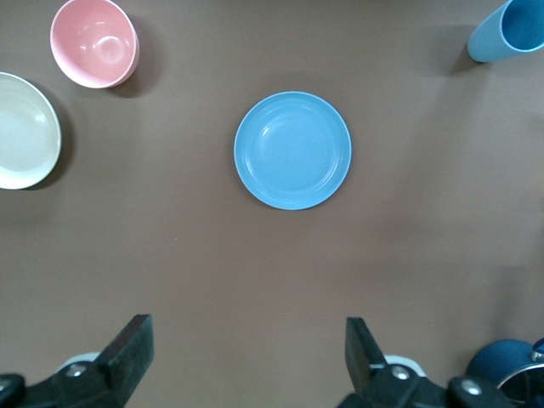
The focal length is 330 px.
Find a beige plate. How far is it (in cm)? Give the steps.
Position in the image: (25, 129)
Opposite edges: (31, 83), (31, 186)
Apparent size = 186 − 83 = 103 px
Real size ≈ 17.8 cm
Depth = focal length × real size / apparent size = 330 × 17.8 / 103 = 57.0 cm
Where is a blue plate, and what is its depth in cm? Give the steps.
Position in the image: (291, 150)
Opposite edges: (250, 192), (334, 108)
Apparent size = √((334 − 250)² + (192 − 108)²) = 119 px
Real size ≈ 20.2 cm
Depth = focal length × real size / apparent size = 330 × 20.2 / 119 = 56.0 cm
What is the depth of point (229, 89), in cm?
56.8
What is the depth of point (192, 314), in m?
0.64
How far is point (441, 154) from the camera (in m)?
0.57
